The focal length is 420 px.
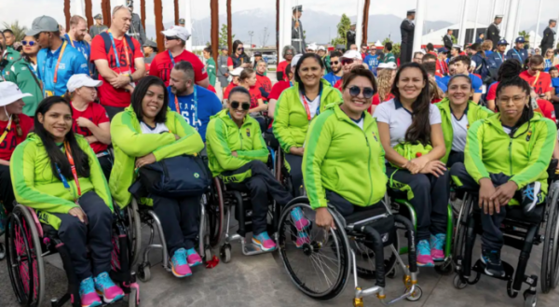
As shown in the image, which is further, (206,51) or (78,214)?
(206,51)

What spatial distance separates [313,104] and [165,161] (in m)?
1.42

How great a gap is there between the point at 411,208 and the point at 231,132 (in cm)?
152

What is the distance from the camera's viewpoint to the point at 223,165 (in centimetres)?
329

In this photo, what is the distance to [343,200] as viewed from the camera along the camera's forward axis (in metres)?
2.65

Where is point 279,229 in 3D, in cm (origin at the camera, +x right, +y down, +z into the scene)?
(0, 54, 300)

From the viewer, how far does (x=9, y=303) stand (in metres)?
2.77

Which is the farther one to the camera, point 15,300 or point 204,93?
point 204,93

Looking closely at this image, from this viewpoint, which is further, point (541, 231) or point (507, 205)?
point (541, 231)

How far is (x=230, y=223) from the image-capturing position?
165 inches

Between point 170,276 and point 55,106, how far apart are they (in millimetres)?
1434

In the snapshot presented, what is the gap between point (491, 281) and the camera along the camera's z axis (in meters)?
3.03

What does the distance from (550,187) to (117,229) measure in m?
2.94

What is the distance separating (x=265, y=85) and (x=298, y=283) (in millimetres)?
4975

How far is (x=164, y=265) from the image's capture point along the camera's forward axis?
292cm

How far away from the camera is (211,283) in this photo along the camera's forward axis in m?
3.02

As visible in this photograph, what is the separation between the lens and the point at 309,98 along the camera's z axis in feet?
12.1

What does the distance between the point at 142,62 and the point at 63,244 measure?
2178mm

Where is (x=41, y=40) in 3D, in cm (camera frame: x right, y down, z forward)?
(-214, -101, 375)

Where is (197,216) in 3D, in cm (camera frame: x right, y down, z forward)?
(-60, 47, 308)

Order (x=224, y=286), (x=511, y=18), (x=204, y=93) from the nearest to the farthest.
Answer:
(x=224, y=286) → (x=204, y=93) → (x=511, y=18)

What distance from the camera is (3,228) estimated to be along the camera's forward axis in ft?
11.4

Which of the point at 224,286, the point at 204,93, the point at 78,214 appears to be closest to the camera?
the point at 78,214
